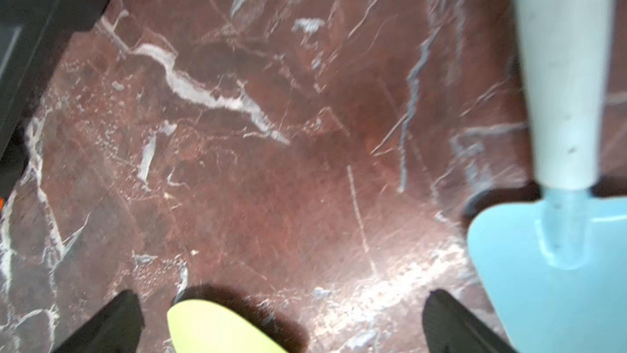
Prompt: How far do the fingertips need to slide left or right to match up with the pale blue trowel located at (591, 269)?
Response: Right 13.3 centimeters

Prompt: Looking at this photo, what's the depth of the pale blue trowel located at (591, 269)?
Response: 12.7 centimeters

